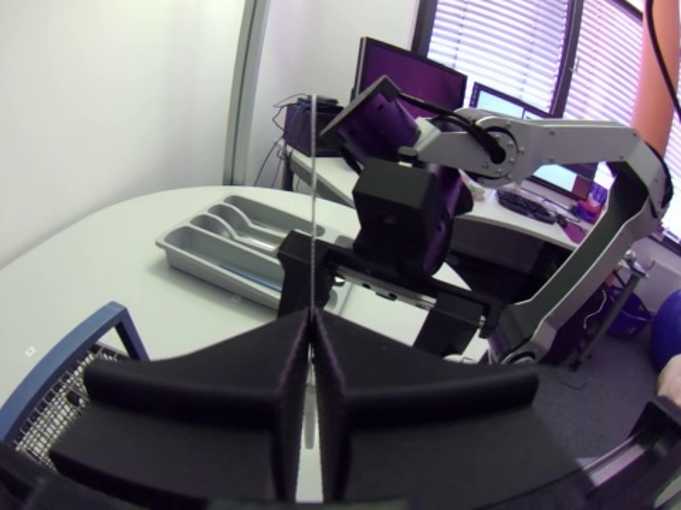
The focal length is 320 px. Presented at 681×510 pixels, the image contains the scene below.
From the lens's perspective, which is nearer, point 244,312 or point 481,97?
point 244,312

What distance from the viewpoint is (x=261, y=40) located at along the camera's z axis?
73.8cm

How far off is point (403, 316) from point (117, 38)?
3.036 feet

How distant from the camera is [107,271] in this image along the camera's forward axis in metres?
0.499

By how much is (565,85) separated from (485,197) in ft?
4.611

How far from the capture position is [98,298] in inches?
17.30

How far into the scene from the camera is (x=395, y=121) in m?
0.225

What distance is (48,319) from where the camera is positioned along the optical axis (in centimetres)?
36.0

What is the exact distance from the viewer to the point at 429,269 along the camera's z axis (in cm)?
20.9

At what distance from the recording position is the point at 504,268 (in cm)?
227.2

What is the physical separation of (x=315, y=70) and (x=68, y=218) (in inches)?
73.00

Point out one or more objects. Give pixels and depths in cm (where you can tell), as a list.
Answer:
- knife (312, 186)
- organizer (226, 241): 58.4 cm

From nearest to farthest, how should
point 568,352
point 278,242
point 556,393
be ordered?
point 278,242 < point 556,393 < point 568,352

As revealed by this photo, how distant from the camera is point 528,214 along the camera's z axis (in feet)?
4.482

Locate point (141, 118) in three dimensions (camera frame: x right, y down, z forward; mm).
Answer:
(-561, -384, 724)

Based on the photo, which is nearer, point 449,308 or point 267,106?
point 449,308

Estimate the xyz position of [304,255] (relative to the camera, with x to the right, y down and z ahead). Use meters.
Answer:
(-0.024, 0.001, 0.217)

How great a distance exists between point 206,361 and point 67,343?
0.190 metres
